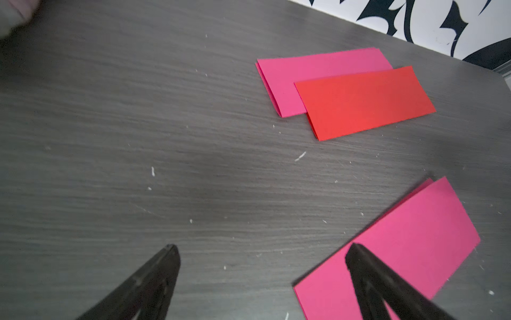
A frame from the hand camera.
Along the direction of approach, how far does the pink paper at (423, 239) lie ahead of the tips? About 0.116 meters.
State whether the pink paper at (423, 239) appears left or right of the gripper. Right.
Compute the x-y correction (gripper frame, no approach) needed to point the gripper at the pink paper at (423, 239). 0.237 meters to the right, 0.132 meters down.
